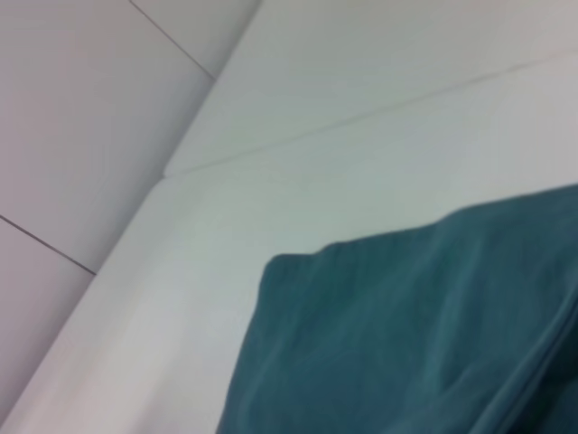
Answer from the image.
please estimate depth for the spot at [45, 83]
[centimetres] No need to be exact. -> 80cm.
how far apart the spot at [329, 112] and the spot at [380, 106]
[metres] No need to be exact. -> 0.08m.
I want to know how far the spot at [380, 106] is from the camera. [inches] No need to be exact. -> 19in.
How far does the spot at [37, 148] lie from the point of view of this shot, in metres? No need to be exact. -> 0.79m.
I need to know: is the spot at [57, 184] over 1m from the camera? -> No.
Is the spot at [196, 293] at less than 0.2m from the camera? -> No.
